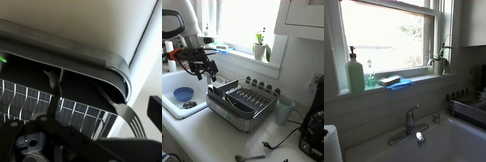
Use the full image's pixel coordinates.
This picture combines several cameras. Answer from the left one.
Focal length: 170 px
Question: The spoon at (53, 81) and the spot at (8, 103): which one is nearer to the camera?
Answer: the spoon at (53, 81)

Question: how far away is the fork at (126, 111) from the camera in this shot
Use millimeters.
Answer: roughly 229 mm

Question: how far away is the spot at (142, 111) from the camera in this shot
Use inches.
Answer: roughly 25.3 in

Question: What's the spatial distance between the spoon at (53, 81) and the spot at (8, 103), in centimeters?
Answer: roughly 24.2 cm

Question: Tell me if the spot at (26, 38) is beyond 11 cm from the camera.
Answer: yes

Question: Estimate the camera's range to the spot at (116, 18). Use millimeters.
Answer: roughly 324 mm

